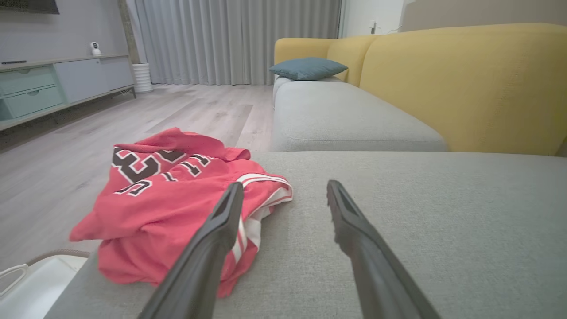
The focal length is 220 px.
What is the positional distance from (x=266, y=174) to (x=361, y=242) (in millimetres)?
243

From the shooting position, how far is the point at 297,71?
161.4cm

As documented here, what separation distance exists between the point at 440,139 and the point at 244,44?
11.307ft

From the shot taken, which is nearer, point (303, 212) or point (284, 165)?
point (303, 212)

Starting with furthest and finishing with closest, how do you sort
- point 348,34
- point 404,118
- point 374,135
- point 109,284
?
1. point 348,34
2. point 404,118
3. point 374,135
4. point 109,284

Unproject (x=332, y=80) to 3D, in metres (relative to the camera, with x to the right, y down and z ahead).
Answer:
(0.386, -0.701, 1.709)

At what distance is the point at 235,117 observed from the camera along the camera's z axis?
1985mm

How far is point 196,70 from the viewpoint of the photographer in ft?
11.564

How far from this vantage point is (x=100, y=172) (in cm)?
110.4

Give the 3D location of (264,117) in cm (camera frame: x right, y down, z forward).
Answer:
(-17.5, -47.8, 199.1)

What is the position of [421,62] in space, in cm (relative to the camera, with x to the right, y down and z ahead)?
(58.0, -45.1, 89.5)

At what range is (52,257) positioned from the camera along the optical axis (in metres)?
0.489

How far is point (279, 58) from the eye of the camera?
8.852 feet

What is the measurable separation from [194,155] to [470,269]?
1.139ft

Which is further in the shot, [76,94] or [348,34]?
[348,34]

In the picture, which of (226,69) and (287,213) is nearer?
(287,213)

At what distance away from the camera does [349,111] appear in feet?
2.636

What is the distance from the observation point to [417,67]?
921 mm

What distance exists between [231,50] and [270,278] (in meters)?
3.843

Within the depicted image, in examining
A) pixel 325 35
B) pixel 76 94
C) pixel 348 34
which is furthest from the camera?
pixel 325 35

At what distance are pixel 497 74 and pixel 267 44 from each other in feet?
11.144

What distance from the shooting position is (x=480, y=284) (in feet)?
0.693

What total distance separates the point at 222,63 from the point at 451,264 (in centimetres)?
390.8
